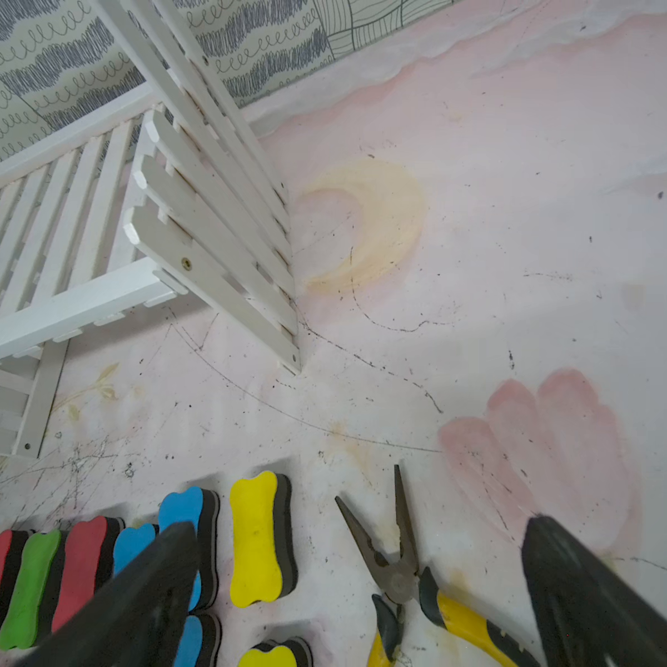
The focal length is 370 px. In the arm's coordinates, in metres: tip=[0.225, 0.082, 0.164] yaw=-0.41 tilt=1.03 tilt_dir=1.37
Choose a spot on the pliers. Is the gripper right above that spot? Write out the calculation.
Pliers: pixel (396, 577)
Going straight down, the gripper lands at: (441, 552)
Offset right in the picture ≈ -0.025 m
Offset up in the picture ≈ -0.012 m
Picture right, in the arm's axes = (cos(yaw), sin(yaw)) = (cos(-0.41), sin(-0.41)) = (0.917, -0.399)
Picture up, in the arm's axes = (-sin(yaw), cos(yaw)) = (0.399, 0.917)
Move = offset right × picture right + offset up × picture up = -0.025 × (0.917, -0.399) + (-0.012) × (0.399, 0.917) = (-0.028, -0.001) m
Goal = tip + move = (0.225, 0.082) + (-0.028, -0.001) = (0.197, 0.081) m
Distance to move = √((-0.028)² + (-0.001)²) = 0.028 m
Lined up (within 0.02 m)? 0.028 ≥ 0.02, so no
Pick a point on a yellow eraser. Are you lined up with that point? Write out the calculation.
Yellow eraser: pixel (267, 573)
Going straight down, the gripper lands at: (441, 552)
Offset right in the picture ≈ -0.104 m
Offset up in the picture ≈ -0.011 m
Picture right, in the arm's axes = (cos(yaw), sin(yaw)) = (cos(-0.41), sin(-0.41)) = (0.917, -0.399)
Picture up, in the arm's axes = (-sin(yaw), cos(yaw)) = (0.399, 0.917)
Move = offset right × picture right + offset up × picture up = -0.104 × (0.917, -0.399) + (-0.011) × (0.399, 0.917) = (-0.100, 0.031) m
Goal = tip + move = (0.225, 0.082) + (-0.100, 0.031) = (0.125, 0.113) m
Distance to move = √((-0.100)² + 0.031²) = 0.105 m
Lined up (within 0.02 m)? 0.105 ≥ 0.02, so no
